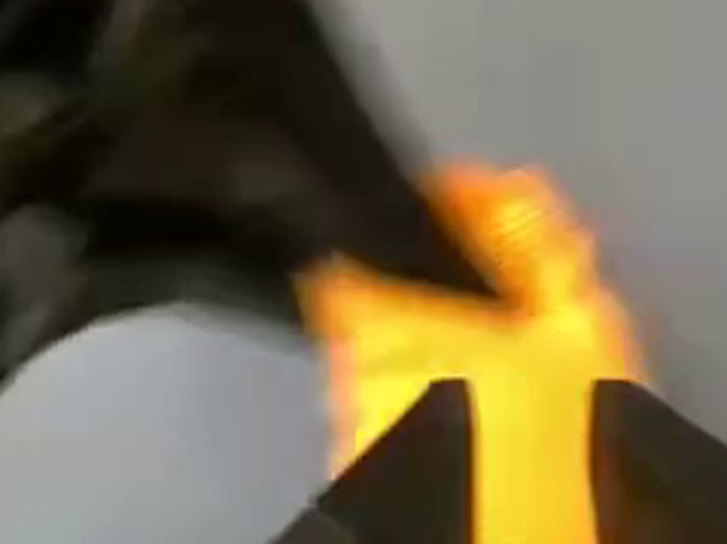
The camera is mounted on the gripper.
* **the surface at (314,414) depth value:** 22.9 cm
* **viewer distance to the surface at (211,469):** 24.5 cm
* **range to the surface at (65,205):** 17.0 cm
* **farther from viewpoint the surface at (77,466) vs the surface at (275,211):** the surface at (77,466)
